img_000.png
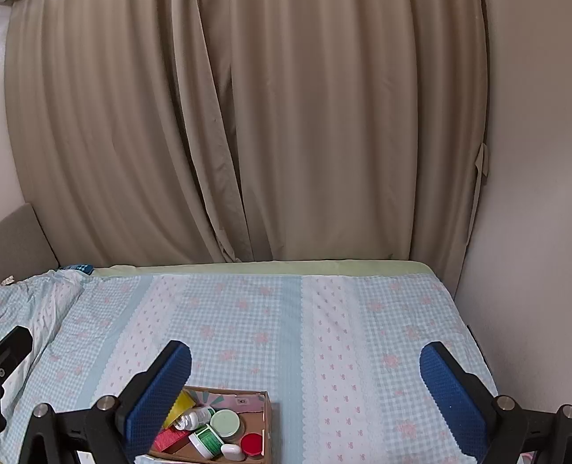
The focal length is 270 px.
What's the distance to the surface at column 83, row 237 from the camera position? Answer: Somewhere near 108.2 cm.
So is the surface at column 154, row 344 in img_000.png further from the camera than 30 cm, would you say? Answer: yes
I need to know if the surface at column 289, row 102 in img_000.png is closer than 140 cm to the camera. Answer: yes
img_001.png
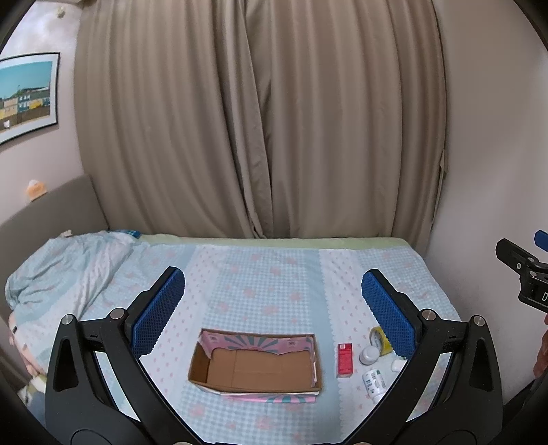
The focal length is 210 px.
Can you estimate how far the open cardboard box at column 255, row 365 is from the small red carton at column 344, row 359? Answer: About 25.5 cm.
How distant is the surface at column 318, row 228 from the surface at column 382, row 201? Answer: Roughly 35.3 cm in a straight line.
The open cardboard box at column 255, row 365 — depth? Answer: The camera is 48.5 cm from the open cardboard box at column 255, row 365.
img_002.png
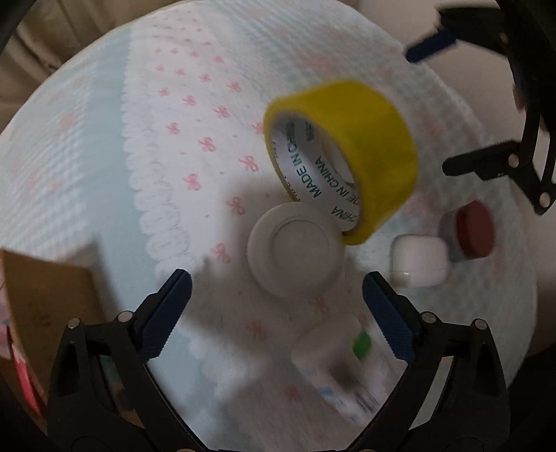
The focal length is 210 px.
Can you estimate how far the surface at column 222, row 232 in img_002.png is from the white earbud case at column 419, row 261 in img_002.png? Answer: approx 14.6 cm
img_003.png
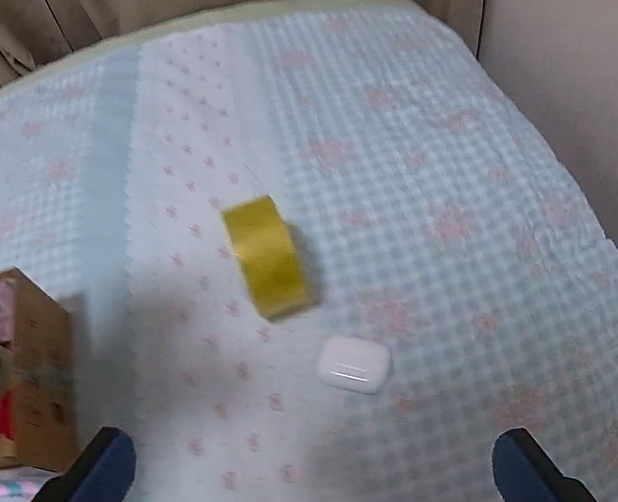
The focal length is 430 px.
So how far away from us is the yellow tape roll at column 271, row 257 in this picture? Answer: Roughly 30.3 cm.
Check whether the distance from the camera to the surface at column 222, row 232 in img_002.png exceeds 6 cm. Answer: yes
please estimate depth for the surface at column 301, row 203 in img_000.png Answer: It's roughly 92.6 cm from the lens.
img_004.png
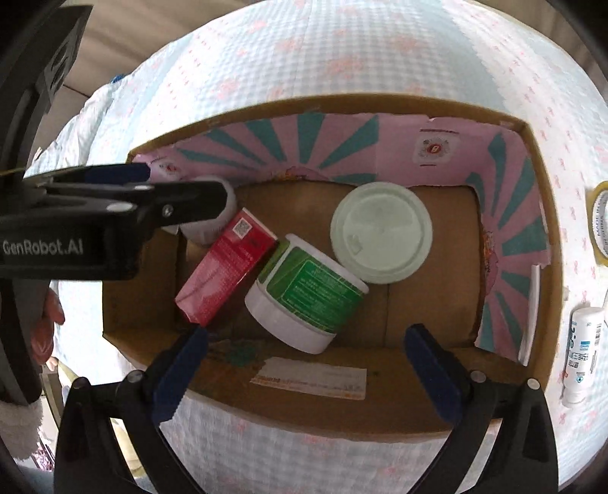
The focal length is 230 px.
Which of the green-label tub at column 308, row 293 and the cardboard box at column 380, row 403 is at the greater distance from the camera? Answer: It's the green-label tub.
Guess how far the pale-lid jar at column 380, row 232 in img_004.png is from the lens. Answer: Roughly 14.3 cm from the viewpoint.
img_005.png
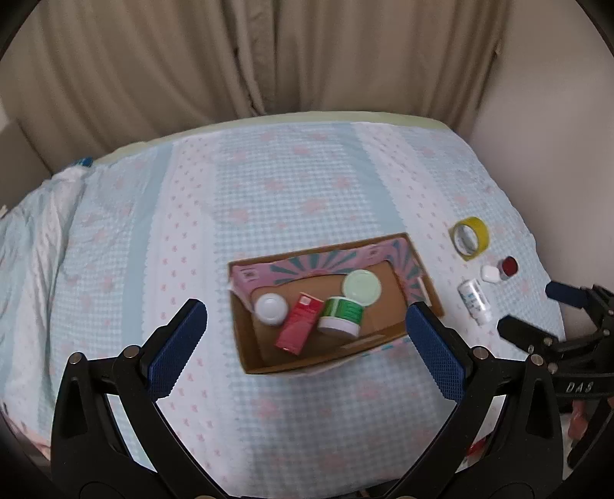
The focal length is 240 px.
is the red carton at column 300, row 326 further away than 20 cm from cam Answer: yes
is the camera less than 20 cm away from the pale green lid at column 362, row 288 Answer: no
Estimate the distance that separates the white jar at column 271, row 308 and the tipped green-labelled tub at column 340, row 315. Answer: The distance is about 11.3 cm.
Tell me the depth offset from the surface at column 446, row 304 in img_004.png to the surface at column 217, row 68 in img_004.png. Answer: The surface at column 217, row 68 in img_004.png is 10.8 cm farther back.
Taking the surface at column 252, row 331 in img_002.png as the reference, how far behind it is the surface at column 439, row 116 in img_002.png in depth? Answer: My estimate is 7.7 cm.
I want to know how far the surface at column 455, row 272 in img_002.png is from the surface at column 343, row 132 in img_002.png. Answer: Around 16.6 cm, point to point.
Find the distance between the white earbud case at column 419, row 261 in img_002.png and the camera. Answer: 13.2 cm, roughly.
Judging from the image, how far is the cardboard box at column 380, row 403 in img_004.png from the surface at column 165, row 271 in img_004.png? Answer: Straight line: 21.8 cm.
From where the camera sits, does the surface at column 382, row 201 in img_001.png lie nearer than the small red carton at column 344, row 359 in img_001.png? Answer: no
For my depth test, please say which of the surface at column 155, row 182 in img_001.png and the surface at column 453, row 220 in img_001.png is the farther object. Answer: My answer is the surface at column 155, row 182 in img_001.png.
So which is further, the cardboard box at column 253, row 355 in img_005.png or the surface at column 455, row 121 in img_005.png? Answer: The surface at column 455, row 121 in img_005.png is deeper.
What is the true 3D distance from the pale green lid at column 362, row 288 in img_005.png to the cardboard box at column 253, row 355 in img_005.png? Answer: Roughly 21.5 cm.
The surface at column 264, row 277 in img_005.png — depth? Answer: Depth: 40.0 cm.
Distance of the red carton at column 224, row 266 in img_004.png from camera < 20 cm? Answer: yes
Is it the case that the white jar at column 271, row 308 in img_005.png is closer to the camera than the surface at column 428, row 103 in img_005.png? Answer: yes
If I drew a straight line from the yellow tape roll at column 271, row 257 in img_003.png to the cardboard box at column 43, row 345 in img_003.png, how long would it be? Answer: About 21.3 cm apart.
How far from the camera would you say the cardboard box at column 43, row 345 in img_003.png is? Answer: It's roughly 30.4 cm from the lens.
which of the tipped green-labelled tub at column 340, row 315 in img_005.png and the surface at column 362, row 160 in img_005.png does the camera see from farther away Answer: The surface at column 362, row 160 in img_005.png is further.
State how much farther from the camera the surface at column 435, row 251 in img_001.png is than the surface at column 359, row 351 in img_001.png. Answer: It's 34.2 cm deeper.
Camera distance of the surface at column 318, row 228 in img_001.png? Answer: About 102.2 cm from the camera.
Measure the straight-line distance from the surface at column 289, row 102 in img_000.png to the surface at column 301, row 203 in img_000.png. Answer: Close to 34.5 cm.
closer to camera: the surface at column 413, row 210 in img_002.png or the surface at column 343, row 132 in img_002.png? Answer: That's the surface at column 343, row 132 in img_002.png.
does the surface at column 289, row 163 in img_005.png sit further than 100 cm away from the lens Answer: no
